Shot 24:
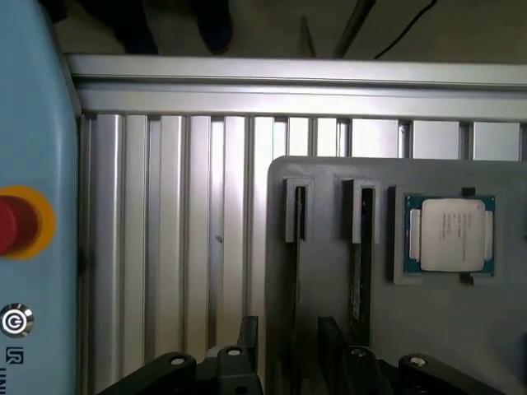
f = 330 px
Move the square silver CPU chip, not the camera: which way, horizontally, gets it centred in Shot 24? Left.
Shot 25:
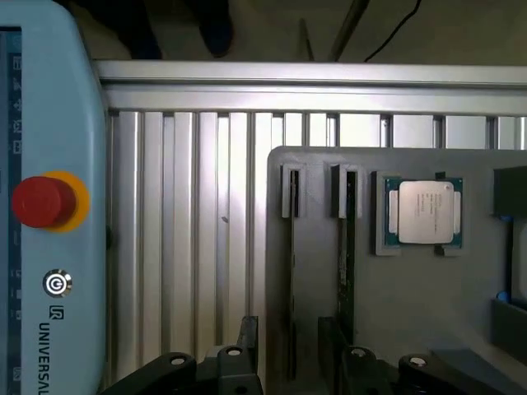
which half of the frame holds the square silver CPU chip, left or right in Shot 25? Right.
